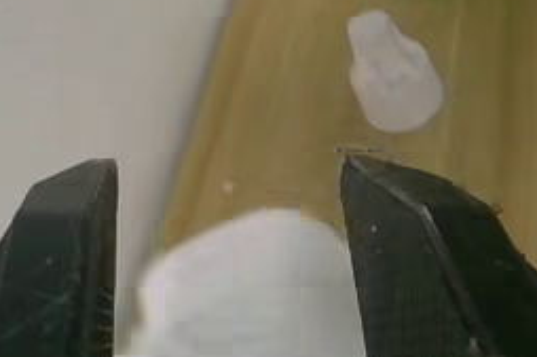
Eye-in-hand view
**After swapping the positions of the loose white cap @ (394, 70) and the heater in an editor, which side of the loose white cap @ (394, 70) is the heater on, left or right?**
right

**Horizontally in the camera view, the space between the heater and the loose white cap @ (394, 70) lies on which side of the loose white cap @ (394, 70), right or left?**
left

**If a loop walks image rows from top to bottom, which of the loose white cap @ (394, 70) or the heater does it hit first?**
the loose white cap

